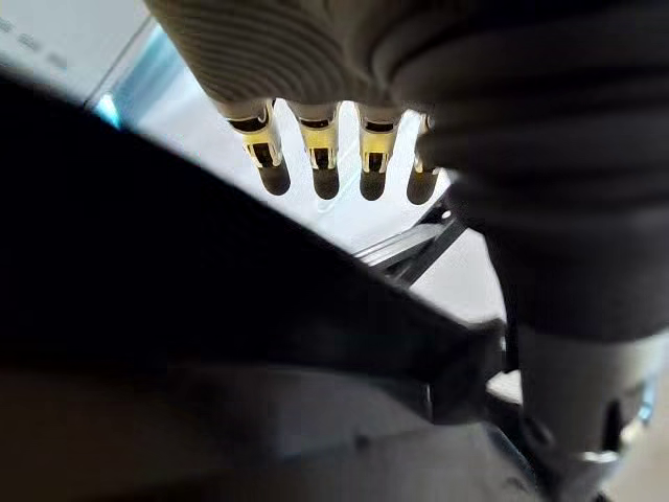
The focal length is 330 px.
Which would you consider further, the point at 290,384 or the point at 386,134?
the point at 386,134

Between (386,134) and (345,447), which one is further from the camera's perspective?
(386,134)

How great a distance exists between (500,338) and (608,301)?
73 millimetres

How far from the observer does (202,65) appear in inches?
3.22

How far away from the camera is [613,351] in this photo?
0.219ft

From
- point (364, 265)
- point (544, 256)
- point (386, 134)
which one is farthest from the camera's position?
point (386, 134)

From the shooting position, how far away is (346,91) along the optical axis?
83mm

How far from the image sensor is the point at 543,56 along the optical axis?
1.86 inches

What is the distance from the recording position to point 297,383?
9.5 centimetres

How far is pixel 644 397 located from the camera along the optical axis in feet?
0.241

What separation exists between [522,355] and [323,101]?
8.4 centimetres

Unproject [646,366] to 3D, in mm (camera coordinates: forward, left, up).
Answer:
(68, -63, -20)

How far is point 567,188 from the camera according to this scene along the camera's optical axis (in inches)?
1.95

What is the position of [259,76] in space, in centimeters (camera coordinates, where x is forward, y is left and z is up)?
(8.1, 2.0, 4.8)

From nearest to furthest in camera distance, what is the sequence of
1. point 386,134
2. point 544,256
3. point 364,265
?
point 544,256
point 364,265
point 386,134

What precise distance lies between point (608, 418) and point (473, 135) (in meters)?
0.074

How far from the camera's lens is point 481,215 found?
0.064 m

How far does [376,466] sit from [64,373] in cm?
7.9

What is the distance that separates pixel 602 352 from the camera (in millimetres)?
68

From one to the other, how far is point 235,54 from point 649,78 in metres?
0.076

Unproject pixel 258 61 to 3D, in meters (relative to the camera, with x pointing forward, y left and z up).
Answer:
(0.075, 0.019, 0.048)

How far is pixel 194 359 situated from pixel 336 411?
0.146 feet

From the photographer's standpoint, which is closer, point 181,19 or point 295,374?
point 181,19
